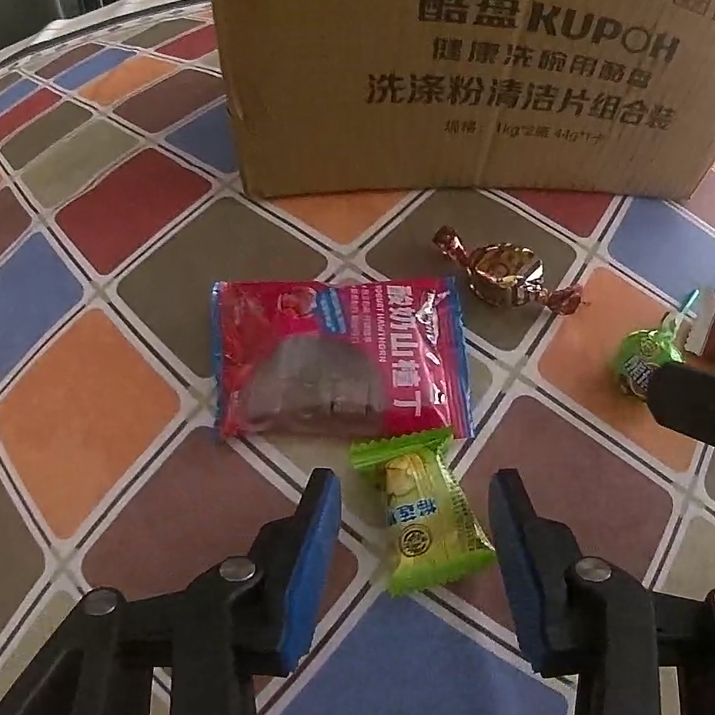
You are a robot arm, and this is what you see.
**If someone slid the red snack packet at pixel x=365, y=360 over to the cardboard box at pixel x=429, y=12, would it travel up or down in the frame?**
up

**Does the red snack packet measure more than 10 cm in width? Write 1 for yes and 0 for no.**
0

